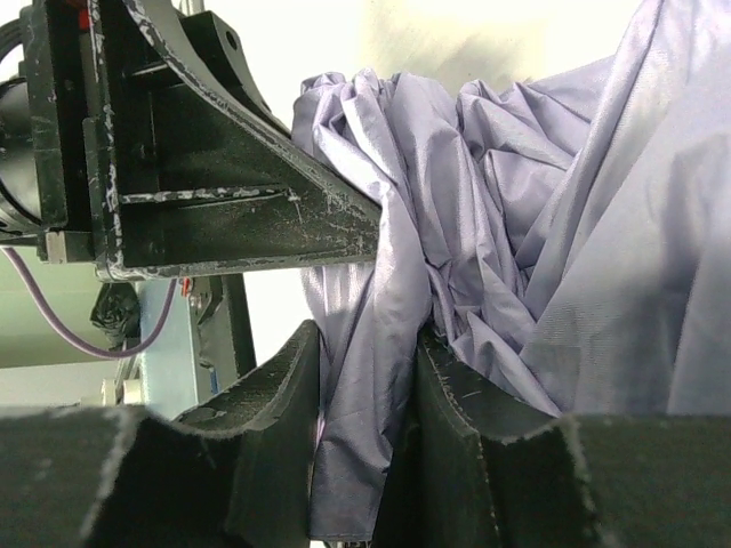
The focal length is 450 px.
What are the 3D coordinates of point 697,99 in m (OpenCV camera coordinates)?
(0.074, -0.039, 0.102)

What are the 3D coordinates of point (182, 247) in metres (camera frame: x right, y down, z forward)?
(-0.063, -0.008, 0.145)

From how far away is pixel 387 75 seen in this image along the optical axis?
8.74 inches

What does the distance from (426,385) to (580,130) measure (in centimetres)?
9.0

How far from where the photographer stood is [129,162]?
0.140 m

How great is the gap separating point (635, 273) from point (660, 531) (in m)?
0.093

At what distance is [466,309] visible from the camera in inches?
5.24

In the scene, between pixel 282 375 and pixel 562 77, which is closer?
pixel 282 375

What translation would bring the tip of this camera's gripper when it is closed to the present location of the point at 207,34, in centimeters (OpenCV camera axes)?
(-5.9, -10.2, 1.0)

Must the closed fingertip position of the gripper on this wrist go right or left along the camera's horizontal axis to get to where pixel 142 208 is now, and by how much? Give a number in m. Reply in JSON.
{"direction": "left", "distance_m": 0.074}

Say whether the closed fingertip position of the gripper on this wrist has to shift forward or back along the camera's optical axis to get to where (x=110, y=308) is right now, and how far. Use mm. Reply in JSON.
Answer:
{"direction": "forward", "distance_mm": 604}

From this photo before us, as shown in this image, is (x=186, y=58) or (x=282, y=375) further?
(x=186, y=58)

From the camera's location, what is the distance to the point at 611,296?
111 millimetres

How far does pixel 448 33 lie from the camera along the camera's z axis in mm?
186

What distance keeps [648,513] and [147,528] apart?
0.042m

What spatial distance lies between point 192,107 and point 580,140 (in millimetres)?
123

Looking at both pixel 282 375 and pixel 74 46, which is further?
pixel 74 46

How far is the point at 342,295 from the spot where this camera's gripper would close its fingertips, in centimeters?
1.9

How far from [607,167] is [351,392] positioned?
89mm

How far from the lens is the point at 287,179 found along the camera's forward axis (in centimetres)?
13.8

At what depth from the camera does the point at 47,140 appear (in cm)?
14.1

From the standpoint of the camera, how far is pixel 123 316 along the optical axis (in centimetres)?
75.0

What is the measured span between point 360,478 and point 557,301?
0.231 feet

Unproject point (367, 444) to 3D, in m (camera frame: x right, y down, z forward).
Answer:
(-0.002, 0.045, 0.114)

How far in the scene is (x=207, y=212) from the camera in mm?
143
